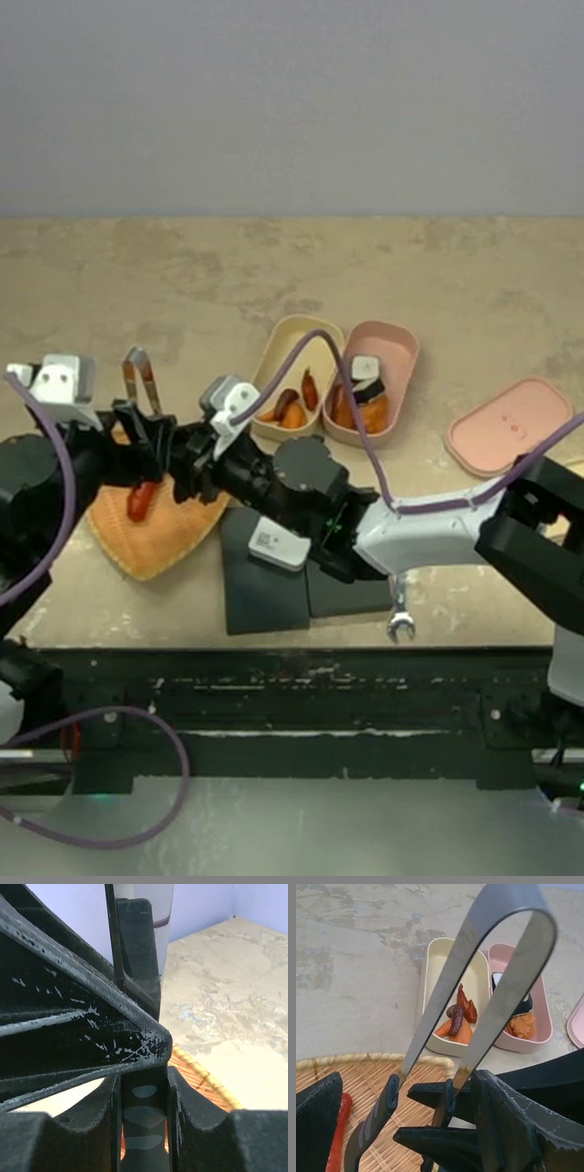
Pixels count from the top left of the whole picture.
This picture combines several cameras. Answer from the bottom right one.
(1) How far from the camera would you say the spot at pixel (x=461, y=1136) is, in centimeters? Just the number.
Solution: 15.6
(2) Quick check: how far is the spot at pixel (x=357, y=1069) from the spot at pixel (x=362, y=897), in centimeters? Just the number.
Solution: 33.7
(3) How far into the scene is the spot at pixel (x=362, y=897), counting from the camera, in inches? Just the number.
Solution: 20.1
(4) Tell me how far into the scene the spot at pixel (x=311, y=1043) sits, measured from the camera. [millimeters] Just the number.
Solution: 352
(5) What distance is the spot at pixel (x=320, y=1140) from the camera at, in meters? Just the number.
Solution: 0.114
